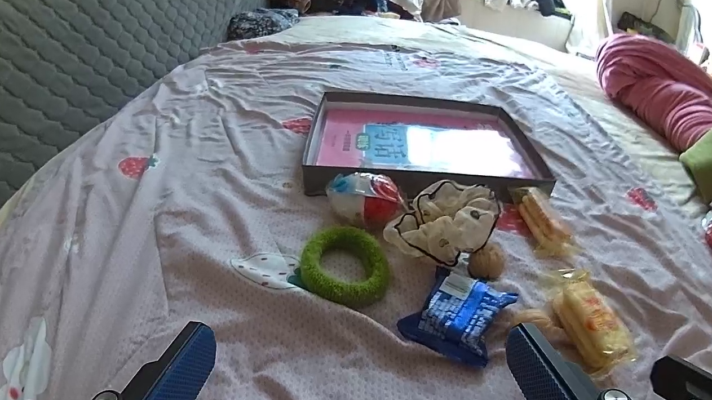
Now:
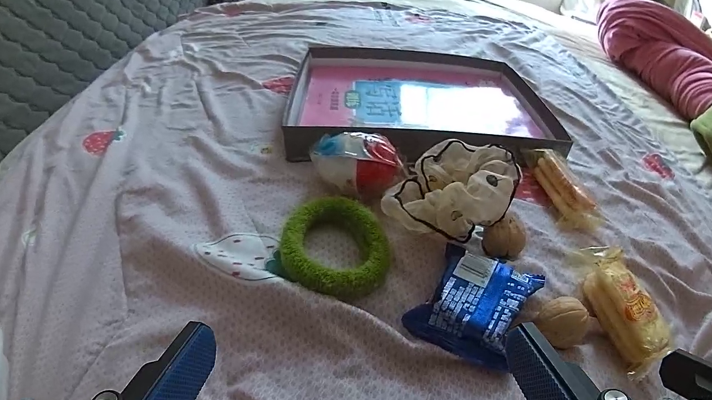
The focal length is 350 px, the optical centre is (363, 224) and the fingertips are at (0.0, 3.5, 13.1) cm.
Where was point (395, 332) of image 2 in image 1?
[391, 334]
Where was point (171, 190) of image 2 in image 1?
[205, 214]
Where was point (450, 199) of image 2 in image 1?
[439, 229]
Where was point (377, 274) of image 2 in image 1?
[378, 287]
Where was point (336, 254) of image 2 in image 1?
[345, 272]
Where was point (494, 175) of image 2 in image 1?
[477, 210]
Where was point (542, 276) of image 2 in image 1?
[515, 294]
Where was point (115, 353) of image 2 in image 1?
[158, 343]
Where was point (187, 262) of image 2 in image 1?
[223, 273]
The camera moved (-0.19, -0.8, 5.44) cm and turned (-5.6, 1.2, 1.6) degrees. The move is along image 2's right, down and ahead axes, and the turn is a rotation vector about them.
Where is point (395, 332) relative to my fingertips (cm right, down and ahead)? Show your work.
Match in image 1: (391, 334)
Lens distortion: small
Without the rotation = (391, 334) rotated by (5.6, -1.2, -1.6) degrees = (386, 297)
Parallax in y = 297 - 332 = -35 px
Pixels from centre = 297 - 224 = 73 px
Depth = (focal length * move down - pixels from centre * move ahead) / parallax = (350 * (-0.8) - 73 * 5.44) / (-35) = (-280 - 397.12) / (-35) = -677.12 / (-35) = 19.3 cm
Right of the camera ~ 1.8 cm
Down from the camera ~ 6.2 cm
Offset = (right, down, depth) - fingertips = (1.8, 6.2, 19.3) - (0.0, 3.5, 13.1) = (1.8, 2.7, 6.2) cm
Is that point where the fingertips would close? no
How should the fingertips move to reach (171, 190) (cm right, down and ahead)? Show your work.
Match in image 1: (205, 214)
Lens distortion: too large to triangulate
Depth ~ 26.8 cm
Right of the camera ~ -16.6 cm
Down from the camera ~ -2.9 cm
Offset = (right, down, depth) - fingertips = (-16.6, -2.9, 26.8) - (0.0, 3.5, 13.1) = (-16.6, -6.4, 13.7) cm
Is that point where the fingertips would close? no
